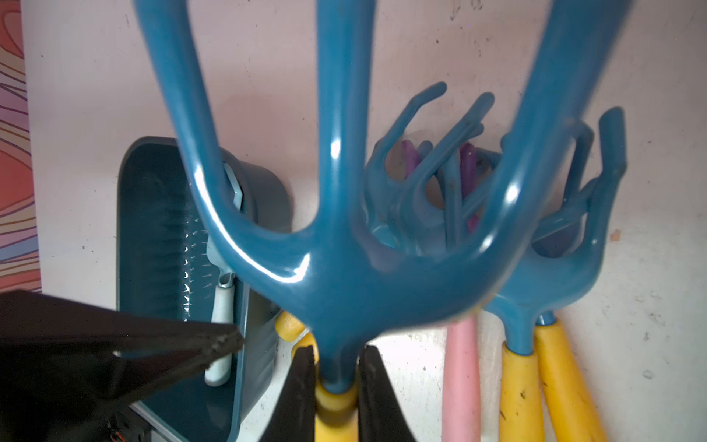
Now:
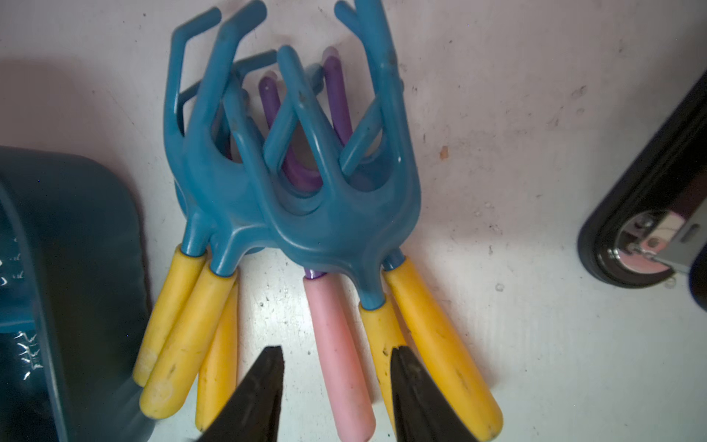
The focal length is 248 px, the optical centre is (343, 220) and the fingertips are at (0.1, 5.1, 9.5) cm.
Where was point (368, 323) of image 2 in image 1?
[512, 364]
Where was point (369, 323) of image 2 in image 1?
[514, 366]
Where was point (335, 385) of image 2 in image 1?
[457, 406]
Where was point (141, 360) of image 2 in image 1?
[285, 319]
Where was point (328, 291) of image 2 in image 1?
[471, 325]
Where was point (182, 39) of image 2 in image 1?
[417, 104]
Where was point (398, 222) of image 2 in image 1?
[569, 290]
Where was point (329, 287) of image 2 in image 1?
[472, 322]
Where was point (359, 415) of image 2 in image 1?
[473, 440]
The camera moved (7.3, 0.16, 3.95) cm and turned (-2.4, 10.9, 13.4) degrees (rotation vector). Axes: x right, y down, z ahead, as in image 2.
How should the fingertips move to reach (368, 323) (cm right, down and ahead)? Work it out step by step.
Match in image 1: (512, 364)
Lens distortion: small
Corrected for the turn = (512, 364) rotated by (2.4, -10.9, -13.4) degrees = (471, 304)
Disparity in x = 471 - 368 = 103 px
Pixels from centre = 471 - 343 = 128 px
Depth = (focal length · move right - pixels from centre · move ahead) / disparity = (248 · 7.3 - 128 · 3.95) / 103 = (1810.4 - 505.6) / 103 = 1304.8 / 103 = 12.7 cm
Right of the camera ≈ 1.3 cm
Down from the camera ≈ 4.9 cm
Offset = (right, down, depth) - fingertips = (1.3, 4.9, 12.7) - (0.1, 5.1, 9.5) = (1.2, -0.2, 3.2) cm
Between the fingers? no
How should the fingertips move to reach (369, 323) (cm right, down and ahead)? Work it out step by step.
Match in image 1: (514, 366)
Lens distortion: small
Corrected for the turn = (514, 366) rotated by (2.4, -10.9, -13.4) degrees = (473, 305)
Disparity in x = 473 - 369 = 104 px
Pixels from centre = 473 - 343 = 130 px
Depth = (focal length · move right - pixels from centre · move ahead) / disparity = (248 · 7.3 - 130 · 3.95) / 104 = (1810.4 - 513.5) / 104 = 1296.9 / 104 = 12.5 cm
Right of the camera ≈ 1.3 cm
Down from the camera ≈ 4.9 cm
Offset = (right, down, depth) - fingertips = (1.3, 4.9, 12.5) - (0.1, 5.1, 9.5) = (1.2, -0.2, 3.0) cm
Between the fingers? no
